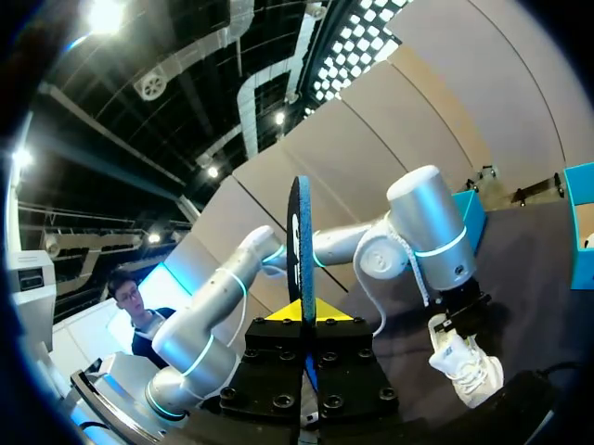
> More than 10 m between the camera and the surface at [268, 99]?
no
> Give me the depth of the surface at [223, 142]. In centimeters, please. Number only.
511
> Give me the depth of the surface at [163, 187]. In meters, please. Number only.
4.74
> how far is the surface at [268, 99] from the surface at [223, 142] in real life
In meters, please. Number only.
1.98
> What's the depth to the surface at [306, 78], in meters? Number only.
4.65
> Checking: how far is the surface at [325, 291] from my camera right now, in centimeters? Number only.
179
